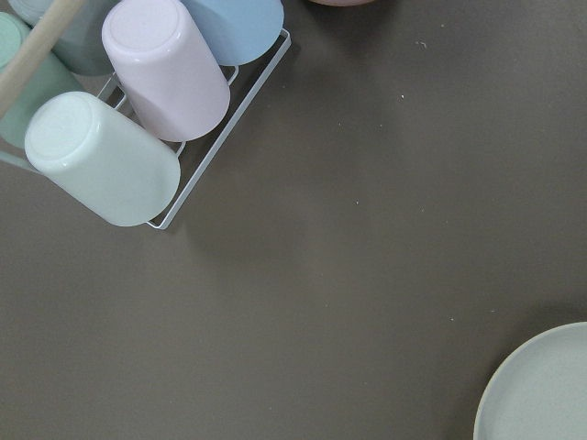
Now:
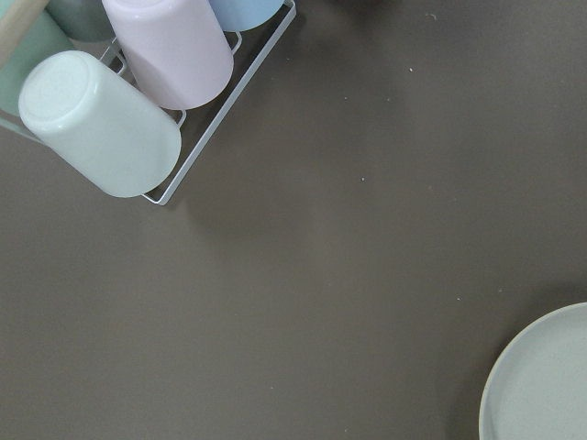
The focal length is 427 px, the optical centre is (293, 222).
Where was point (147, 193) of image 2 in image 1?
[148, 221]
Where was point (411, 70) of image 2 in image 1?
[402, 95]
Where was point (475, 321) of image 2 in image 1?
[469, 341]
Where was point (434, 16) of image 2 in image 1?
[424, 45]
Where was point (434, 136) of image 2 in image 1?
[426, 160]
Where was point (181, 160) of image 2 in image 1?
[181, 186]
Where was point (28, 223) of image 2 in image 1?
[34, 248]
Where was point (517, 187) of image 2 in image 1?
[508, 209]
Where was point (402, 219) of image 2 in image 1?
[396, 241]
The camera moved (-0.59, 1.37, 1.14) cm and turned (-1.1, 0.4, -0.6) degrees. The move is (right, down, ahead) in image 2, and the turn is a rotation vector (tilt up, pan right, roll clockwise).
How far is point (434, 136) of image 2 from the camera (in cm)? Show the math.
Same point in image 1: (426, 160)
Lens distortion: small
With the camera's turn undone = (426, 160) rotated by (1.1, -0.4, 0.6) degrees = (424, 153)
Shift in y = 153 − 136 = 17 px
Pixels from centre = 153 − 222 = -69 px
Depth = (focal length × move down − pixels from centre × move ahead) / shift = (427 × 1.37 − (-69) × 1.14) / 17 = (584.99 − (-78.66)) / 17 = 663.65 / 17 = 39.0 cm
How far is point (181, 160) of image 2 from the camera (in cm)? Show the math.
Same point in image 1: (181, 186)
Lens distortion: small
With the camera's turn undone = (181, 186) rotated by (1.1, -0.4, 0.6) degrees = (178, 176)
Shift in y = 176 − 160 = 16 px
Pixels from centre = 176 − 222 = -46 px
Depth = (focal length × move down − pixels from centre × move ahead) / shift = (427 × 1.37 − (-46) × 1.14) / 16 = (584.99 − (-52.44)) / 16 = 637.43 / 16 = 39.8 cm
